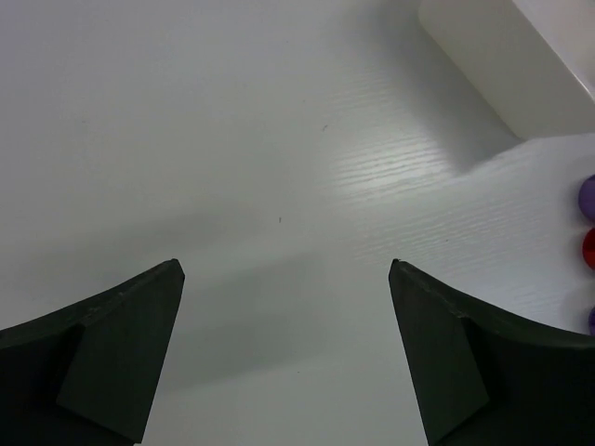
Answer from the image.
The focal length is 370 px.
whether the spot at pixel (407, 275) is farther from the viewer than the spot at pixel (204, 400)
Return JSON.
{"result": false}
depth from camera for the spot at pixel (345, 347)
Use centimetres. Round it. Return JSON.
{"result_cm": 27}
Of the two, the spot at pixel (500, 334) and the spot at pixel (494, 111), which is closest to the camera? Return JSON.
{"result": "spot at pixel (500, 334)"}
From where this photo was taken, how far away is the spot at pixel (0, 339) in centimetres? Round it. Return JSON.
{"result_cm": 7}
Where along the depth axis is the spot at pixel (43, 428), counting from the camera in centimetres? Round it. Return JSON.
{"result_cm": 7}
